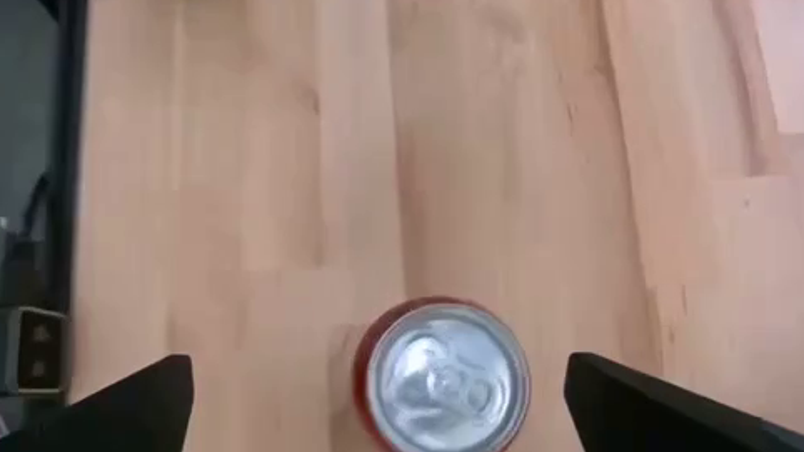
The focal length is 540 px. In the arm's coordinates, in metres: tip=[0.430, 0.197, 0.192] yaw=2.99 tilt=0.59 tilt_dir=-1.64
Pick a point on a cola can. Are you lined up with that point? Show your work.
Cola can: pixel (441, 362)
Where the gripper would land: (377, 385)
Gap right in the picture ≈ 0.022 m
Gap up in the picture ≈ 0.007 m
Picture right, in the arm's axes = (cos(yaw), sin(yaw)) = (cos(2.99), sin(2.99)) = (-0.989, 0.151)
Picture up, in the arm's axes = (-sin(yaw), cos(yaw)) = (-0.151, -0.989)
Move = gap right × picture right + gap up × picture up = 0.022 × (-0.989, 0.151) + 0.007 × (-0.151, -0.989) = (-0.023, -0.004) m
Target = tip + move = (0.430, 0.197) + (-0.023, -0.004) = (0.407, 0.193) m
Distance to move = √((-0.023)² + (-0.004)²) = 0.023 m
Lined up (within 0.02 m)? 0.023 ≥ 0.02, so no
